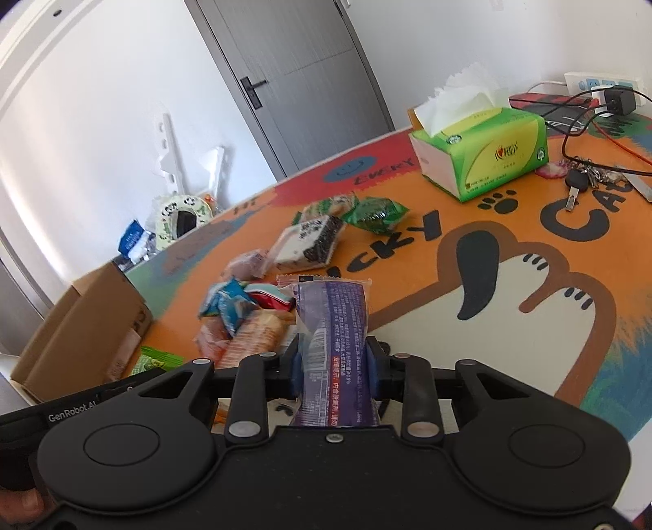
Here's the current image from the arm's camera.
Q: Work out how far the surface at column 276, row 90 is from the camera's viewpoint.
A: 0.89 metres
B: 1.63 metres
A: B: 1.63 metres
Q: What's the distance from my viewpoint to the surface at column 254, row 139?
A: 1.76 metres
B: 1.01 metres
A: A: 1.76 metres
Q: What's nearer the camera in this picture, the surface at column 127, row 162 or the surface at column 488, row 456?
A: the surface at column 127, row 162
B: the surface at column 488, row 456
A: B: the surface at column 488, row 456
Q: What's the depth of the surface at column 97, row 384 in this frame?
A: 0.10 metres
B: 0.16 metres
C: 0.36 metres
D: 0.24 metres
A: D: 0.24 metres
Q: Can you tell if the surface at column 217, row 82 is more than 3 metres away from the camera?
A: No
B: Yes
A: A: No
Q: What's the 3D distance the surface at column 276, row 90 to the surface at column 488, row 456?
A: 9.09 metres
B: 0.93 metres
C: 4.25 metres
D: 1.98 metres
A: D: 1.98 metres
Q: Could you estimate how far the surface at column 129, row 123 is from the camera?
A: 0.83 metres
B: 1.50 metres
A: B: 1.50 metres
